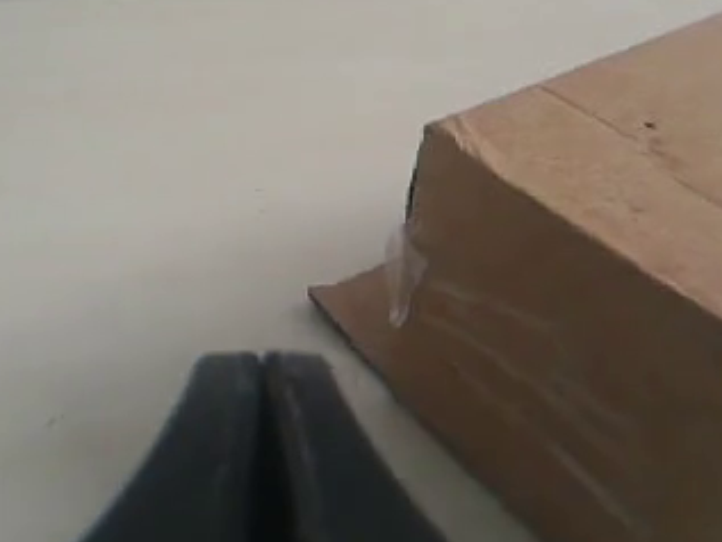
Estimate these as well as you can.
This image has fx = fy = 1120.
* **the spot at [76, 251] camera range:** 17.4 in
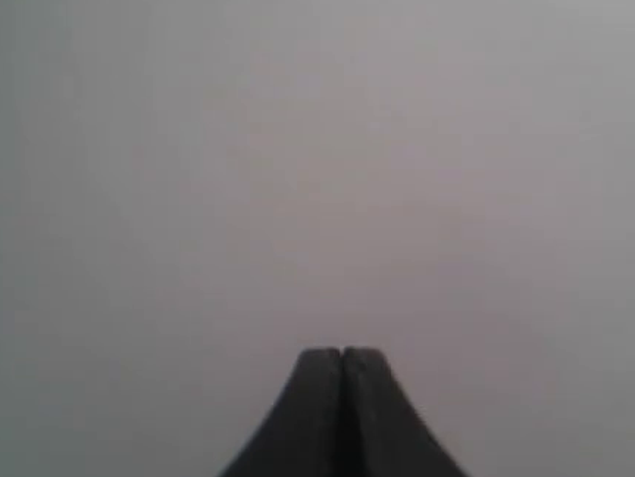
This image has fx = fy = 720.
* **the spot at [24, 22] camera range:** 14.2 in
